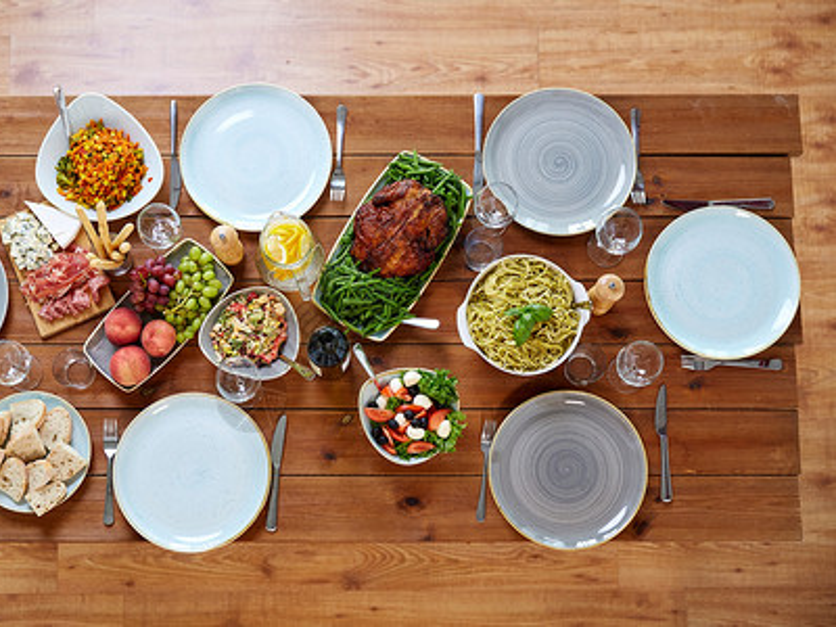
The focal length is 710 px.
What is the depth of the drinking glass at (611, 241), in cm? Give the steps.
Edges: (592, 261), (639, 214)
True size across the line of sight: about 21.2 cm
Size in the image = sqrt((639 - 592)^2 + (261 - 214)^2) = 66 px
Distance from the camera = focal length * true size / size in the image = 710 * 21.2 / 66 = 228.1 cm
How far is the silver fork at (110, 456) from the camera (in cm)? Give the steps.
Edges: (110, 418), (110, 527)
True size across the line of sight: about 34.5 cm
Size in the image = 527 - 418 = 109 px
Distance from the camera = focal length * true size / size in the image = 710 * 34.5 / 109 = 224.7 cm
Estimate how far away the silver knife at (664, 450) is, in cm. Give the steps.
Edges: (659, 386), (666, 503)
True size across the line of sight: about 37.2 cm
Size in the image = sqrt((666 - 659)^2 + (503 - 386)^2) = 117 px
Distance from the camera = focal length * true size / size in the image = 710 * 37.2 / 117 = 225.7 cm
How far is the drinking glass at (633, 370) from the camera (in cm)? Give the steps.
Edges: (610, 366), (664, 366)
True size across the line of sight: about 17.3 cm
Size in the image = 664 - 610 = 54 px
Distance from the camera = focal length * true size / size in the image = 710 * 17.3 / 54 = 227.5 cm
